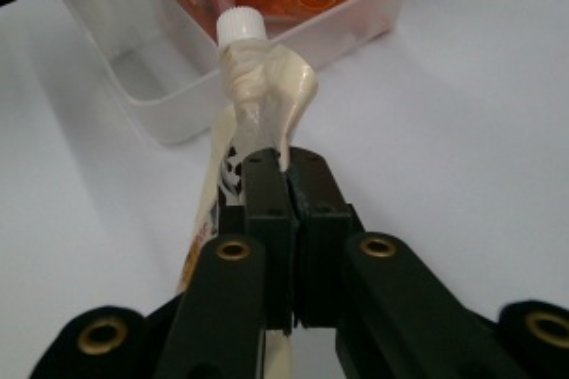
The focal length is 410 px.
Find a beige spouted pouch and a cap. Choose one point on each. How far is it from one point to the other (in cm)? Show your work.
Beige spouted pouch: pixel (270, 82), depth ~ 10.8 cm
Cap: pixel (240, 23), depth ~ 12.3 cm
Offset across the image ~ 2.2 cm
Depth offset = 12.3 - 10.8 = 1.5 cm
Total distance = sqrt(offset across the image**2 + depth offset**2) = sqrt(2.2**2 + 1.5**2) = 2.7 cm
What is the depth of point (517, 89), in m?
0.271
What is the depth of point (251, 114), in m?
0.106
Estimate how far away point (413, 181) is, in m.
0.239
